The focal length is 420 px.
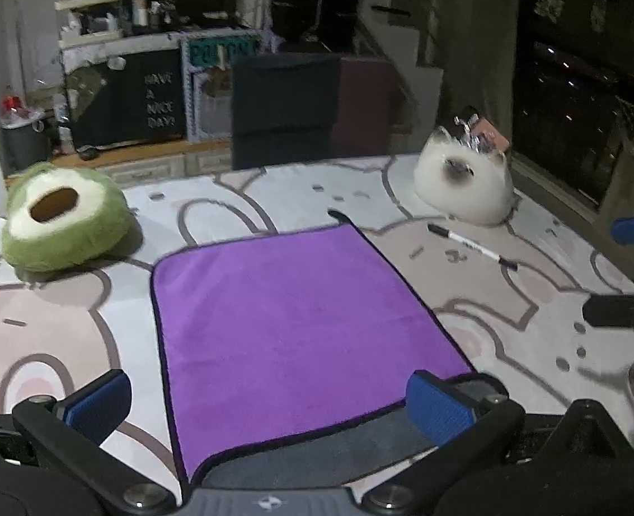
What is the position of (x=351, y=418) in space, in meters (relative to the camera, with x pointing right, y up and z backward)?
(0.032, -0.139, -0.348)

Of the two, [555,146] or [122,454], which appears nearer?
[122,454]

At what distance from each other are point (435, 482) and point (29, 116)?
93.43 inches

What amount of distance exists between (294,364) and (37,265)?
0.329 m

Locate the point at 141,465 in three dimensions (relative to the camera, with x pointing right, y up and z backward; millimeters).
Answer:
(-139, -168, -287)

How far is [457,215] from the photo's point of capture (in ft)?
2.155

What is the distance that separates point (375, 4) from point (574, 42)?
1478mm

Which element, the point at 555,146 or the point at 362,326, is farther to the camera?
the point at 555,146

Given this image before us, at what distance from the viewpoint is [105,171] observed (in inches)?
77.01

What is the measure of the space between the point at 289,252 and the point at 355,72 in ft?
5.701

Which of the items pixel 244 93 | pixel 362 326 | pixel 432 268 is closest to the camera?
pixel 362 326

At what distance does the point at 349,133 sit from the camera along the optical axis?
219.1 cm

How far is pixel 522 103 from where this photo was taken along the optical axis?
2.787 metres

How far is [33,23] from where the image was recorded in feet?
5.533

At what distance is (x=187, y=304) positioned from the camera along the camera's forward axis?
439mm

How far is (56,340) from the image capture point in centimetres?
37.6

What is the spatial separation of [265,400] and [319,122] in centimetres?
122.7

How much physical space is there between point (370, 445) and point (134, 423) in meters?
0.202

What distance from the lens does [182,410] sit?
33.2 cm

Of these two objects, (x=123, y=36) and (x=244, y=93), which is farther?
(x=123, y=36)

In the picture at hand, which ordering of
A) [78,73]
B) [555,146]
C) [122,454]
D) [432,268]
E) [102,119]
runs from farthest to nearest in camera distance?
[555,146] → [102,119] → [78,73] → [432,268] → [122,454]

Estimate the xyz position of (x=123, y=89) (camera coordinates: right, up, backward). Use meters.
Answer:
(-0.968, 0.880, -1.861)

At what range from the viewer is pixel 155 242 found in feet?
1.750
